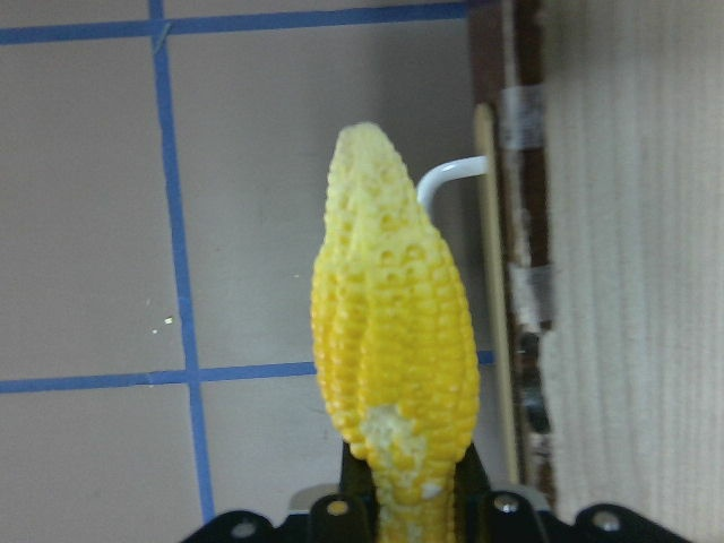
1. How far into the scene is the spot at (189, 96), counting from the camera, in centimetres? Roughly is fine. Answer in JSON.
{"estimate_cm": 36}
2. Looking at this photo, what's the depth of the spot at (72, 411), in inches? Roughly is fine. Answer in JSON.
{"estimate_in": 16}
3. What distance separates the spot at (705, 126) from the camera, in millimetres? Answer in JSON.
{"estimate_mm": 228}
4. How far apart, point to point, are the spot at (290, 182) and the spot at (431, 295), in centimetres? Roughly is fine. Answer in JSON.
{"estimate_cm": 26}
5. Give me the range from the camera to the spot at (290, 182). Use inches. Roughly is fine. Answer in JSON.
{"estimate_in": 15}
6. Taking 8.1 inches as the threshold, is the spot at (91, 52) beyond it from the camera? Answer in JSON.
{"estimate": true}
